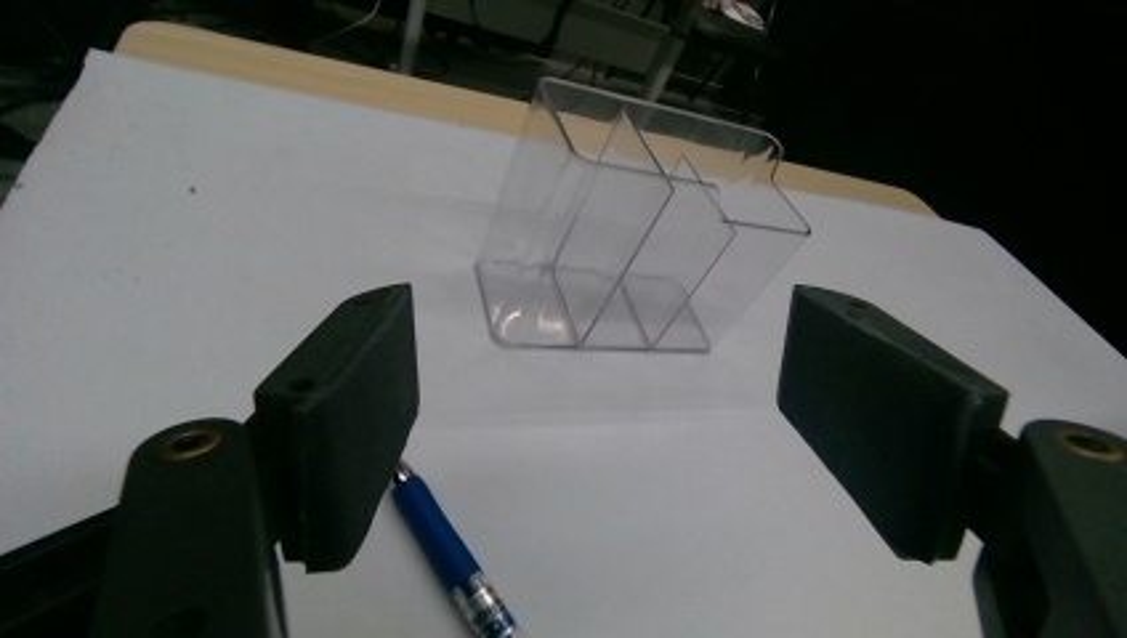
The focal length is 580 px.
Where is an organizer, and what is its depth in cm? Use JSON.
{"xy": [647, 227], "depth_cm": 22.8}
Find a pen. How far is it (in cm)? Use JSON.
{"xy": [455, 564], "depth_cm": 18.1}
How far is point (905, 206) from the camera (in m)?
0.655
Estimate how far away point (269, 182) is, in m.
0.284
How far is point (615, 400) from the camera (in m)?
0.268
